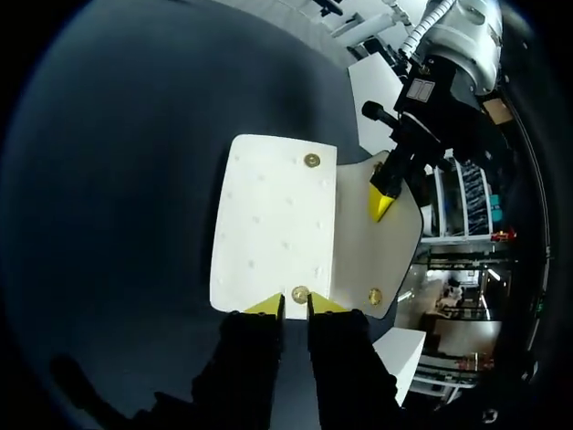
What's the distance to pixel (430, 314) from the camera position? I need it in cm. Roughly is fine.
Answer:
Approximately 275 cm.
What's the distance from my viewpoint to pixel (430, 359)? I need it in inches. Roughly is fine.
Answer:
Estimated at 72 in.
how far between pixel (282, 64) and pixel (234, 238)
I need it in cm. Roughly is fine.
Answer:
Around 39 cm, point to point.
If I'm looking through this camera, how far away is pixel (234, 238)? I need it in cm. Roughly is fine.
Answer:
It's about 19 cm away.
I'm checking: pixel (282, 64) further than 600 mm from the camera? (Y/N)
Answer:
N
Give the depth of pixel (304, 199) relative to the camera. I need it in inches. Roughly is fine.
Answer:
Roughly 8 in from the viewpoint.
